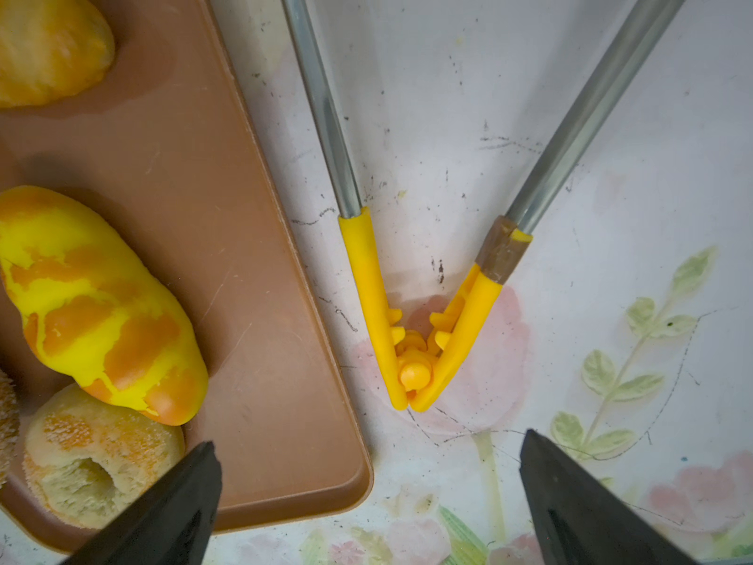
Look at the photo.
the bread at (7, 53) ahead of fingertips along the gripper's axis (centimeters) = 6.6
gripper line-up move for the brown tray at (148, 148) (centimeters) = left 10.5 and up 7.2
Own-frame vertical fingertip shift toward the bread at (7, 53) = up
side offset from the gripper to the bread at (7, 53) (centimeters) = left 12.6
